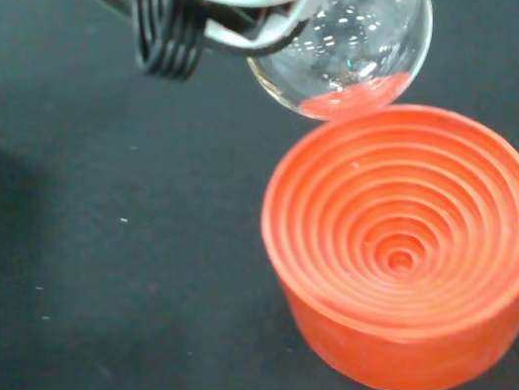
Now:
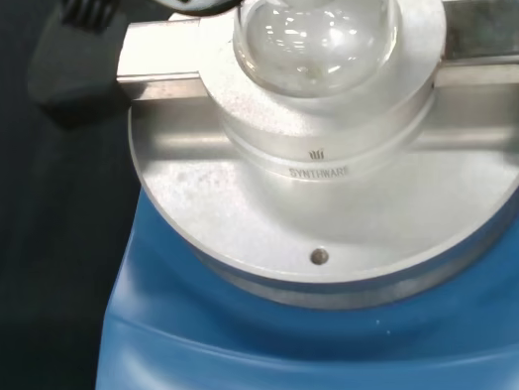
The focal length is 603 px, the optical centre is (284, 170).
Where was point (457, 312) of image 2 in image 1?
out of view
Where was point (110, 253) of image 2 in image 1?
out of view
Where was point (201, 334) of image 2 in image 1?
out of view
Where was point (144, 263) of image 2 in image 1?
out of view
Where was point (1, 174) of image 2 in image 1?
out of view
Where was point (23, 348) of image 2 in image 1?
out of view
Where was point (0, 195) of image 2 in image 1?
out of view
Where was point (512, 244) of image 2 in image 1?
out of view
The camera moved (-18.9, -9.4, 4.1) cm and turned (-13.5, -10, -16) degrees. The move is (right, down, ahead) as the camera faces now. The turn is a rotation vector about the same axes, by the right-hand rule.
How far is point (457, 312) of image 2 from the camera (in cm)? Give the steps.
Match in image 1: out of view, so can't triangulate
Depth ≈ 20.7 cm
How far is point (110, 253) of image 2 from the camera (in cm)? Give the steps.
Match in image 1: out of view, so can't triangulate
Depth ≈ 29.1 cm
